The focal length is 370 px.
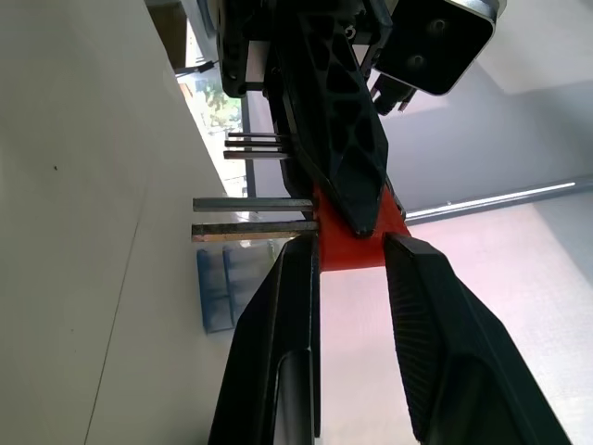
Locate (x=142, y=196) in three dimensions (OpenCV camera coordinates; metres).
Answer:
(-0.183, -0.032, 0.442)

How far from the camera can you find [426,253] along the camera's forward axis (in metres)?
0.078

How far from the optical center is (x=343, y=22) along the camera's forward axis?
0.374ft

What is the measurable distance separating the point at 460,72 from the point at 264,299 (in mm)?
143

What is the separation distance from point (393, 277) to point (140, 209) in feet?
1.307

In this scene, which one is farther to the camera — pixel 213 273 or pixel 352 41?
pixel 213 273

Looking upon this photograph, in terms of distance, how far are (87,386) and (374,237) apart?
26.9 centimetres

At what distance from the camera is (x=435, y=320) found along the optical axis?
0.211 ft

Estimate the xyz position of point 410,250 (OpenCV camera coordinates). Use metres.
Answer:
(0.026, 0.006, 0.080)

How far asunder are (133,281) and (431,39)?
1.122ft

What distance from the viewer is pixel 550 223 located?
831mm

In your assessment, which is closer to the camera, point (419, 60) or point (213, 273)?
point (419, 60)

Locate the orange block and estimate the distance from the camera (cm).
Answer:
(352,243), 10.0 cm

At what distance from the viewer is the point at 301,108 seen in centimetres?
10.8

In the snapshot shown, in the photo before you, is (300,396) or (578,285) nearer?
(300,396)

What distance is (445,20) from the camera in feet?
0.467

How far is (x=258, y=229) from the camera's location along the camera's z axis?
9.8 centimetres

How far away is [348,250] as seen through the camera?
0.098 m
